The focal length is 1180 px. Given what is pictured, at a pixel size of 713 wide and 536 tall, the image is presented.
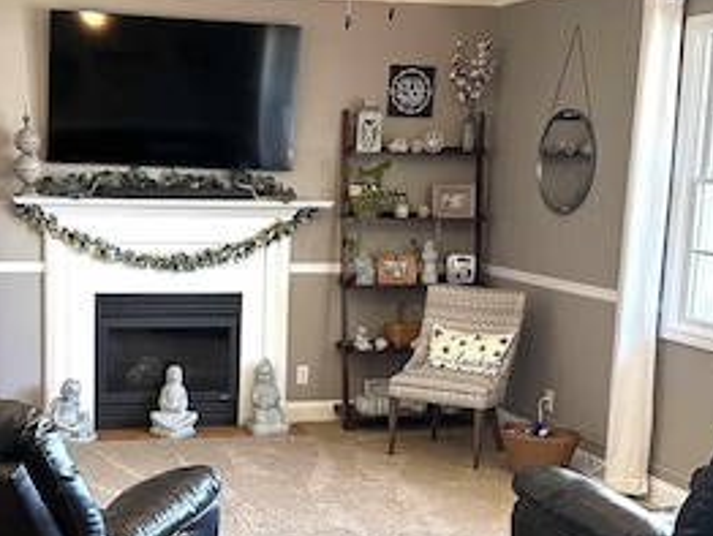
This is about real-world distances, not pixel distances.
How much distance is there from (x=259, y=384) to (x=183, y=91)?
171cm

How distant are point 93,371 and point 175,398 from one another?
49cm

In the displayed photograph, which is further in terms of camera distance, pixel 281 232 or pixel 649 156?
pixel 281 232

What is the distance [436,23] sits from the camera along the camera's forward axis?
717 centimetres

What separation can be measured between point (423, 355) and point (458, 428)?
72 centimetres

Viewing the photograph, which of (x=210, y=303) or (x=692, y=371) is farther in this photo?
(x=210, y=303)

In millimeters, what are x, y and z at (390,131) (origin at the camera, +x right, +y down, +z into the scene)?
(187, -801, 7155)

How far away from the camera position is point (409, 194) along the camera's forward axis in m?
7.23

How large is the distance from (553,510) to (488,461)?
2.75 metres

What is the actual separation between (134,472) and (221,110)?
210cm

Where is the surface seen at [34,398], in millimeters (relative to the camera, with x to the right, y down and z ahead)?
(-1820, 736, 6504)

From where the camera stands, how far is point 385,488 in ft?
18.9

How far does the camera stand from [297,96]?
6893 millimetres

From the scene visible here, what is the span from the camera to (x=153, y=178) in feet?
21.7

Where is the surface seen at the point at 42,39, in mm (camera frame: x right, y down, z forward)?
(-1701, -1238, 6327)

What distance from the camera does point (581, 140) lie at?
20.9 ft

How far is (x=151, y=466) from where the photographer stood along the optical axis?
596 cm

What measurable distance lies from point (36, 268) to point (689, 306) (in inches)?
133

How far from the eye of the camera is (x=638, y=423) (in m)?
5.78

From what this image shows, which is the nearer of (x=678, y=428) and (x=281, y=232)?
(x=678, y=428)

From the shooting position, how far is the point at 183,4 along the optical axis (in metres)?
6.59
